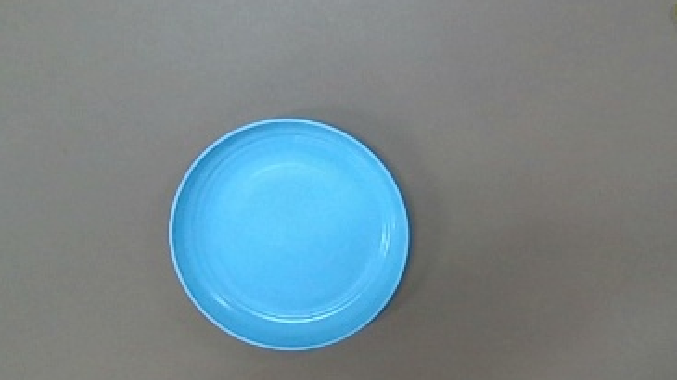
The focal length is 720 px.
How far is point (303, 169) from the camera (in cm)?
60.4
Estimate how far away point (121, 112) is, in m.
0.596
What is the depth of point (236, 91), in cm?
59.6
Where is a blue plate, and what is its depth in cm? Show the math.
Position in the image: (290, 234)
Opposite edges: (169, 235), (410, 235)
Apparent size = 410 - 169 = 241 px
Actual size ≈ 20.0 cm
Depth = focal length * actual size / apparent size = 720 * 20.0 / 241 = 59.8 cm
